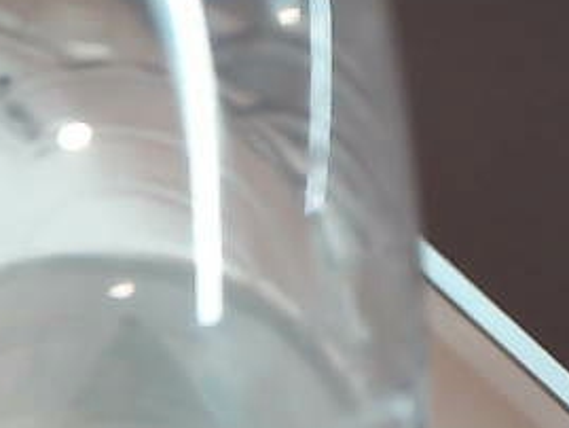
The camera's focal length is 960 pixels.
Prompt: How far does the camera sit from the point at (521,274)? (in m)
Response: about 0.465 m

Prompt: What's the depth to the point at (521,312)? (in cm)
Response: about 47.4 cm

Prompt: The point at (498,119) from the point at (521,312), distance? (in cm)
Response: about 9.7 cm

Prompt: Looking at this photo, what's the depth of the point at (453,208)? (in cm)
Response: about 46.6 cm

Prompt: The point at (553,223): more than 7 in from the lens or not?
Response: yep

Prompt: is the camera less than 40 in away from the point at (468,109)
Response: yep

